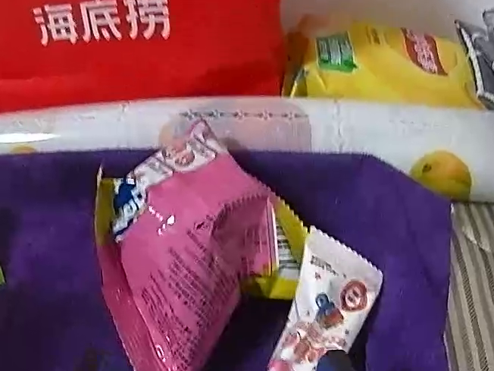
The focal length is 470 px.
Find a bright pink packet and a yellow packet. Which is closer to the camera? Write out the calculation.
Bright pink packet: at (187, 225), depth ≈ 16.7 cm
Yellow packet: at (339, 58), depth ≈ 28.8 cm
Depths: 16.7 < 28.8
Closer to the camera: bright pink packet
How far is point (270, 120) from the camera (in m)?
0.25
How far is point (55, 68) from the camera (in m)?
0.29
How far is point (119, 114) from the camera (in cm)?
25.8
